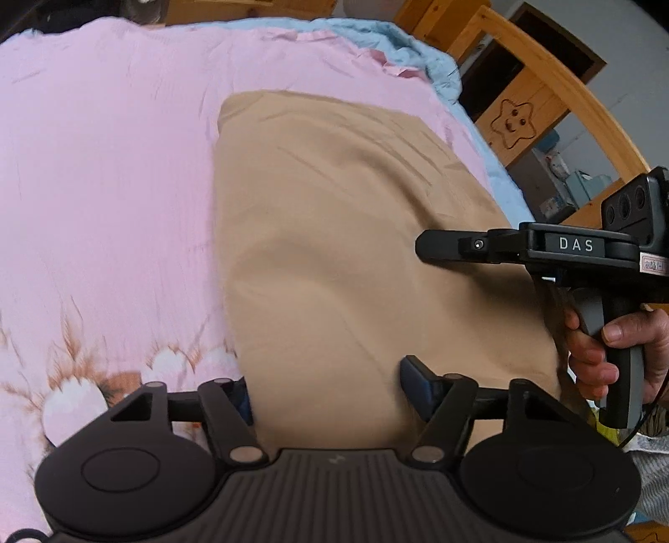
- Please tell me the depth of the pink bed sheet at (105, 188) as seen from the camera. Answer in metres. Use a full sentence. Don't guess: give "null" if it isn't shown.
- From the viewpoint of this photo, the pink bed sheet at (105, 188) is 0.175 m away.
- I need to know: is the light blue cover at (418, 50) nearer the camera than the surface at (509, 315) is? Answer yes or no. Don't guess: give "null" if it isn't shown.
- No
